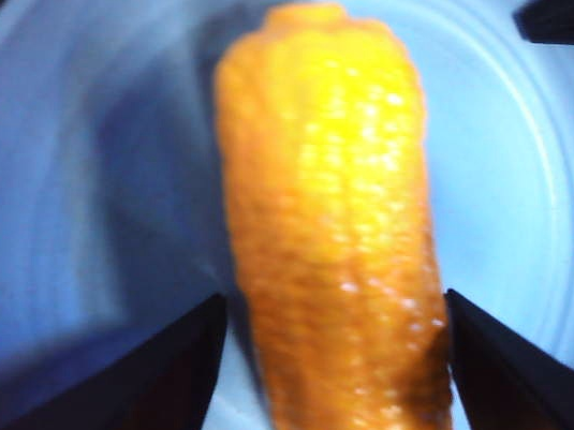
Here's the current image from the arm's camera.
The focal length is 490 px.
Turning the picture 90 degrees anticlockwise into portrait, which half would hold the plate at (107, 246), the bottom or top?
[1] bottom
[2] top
1
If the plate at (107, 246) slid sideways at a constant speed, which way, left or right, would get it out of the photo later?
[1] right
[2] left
1
